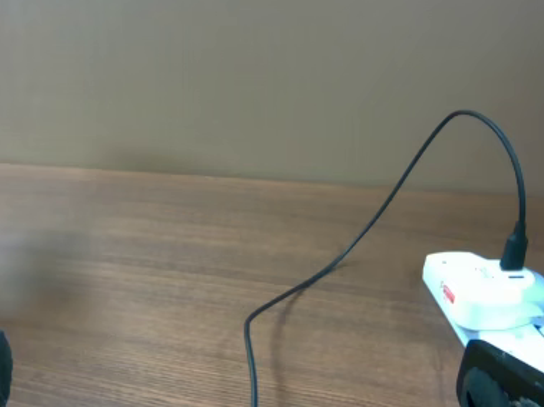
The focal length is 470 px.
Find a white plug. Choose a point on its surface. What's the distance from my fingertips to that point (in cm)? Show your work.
Where the fingertips would meet: at (234, 361), depth ≈ 9.5 cm
White plug: at (490, 298), depth ≈ 31.6 cm
Forward = object depth - fingertip depth = 31.6 - 9.5 = 22.1 cm
Right of the fingertips ≈ 17.4 cm
Down from the fingertips ≈ 3.9 cm
Total distance = √(forward² + right² + down²) = √(22.1² + 17.4² + 3.9²) = 28.4 cm
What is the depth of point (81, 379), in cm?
33.0
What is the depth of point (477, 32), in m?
0.51
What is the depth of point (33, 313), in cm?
39.8
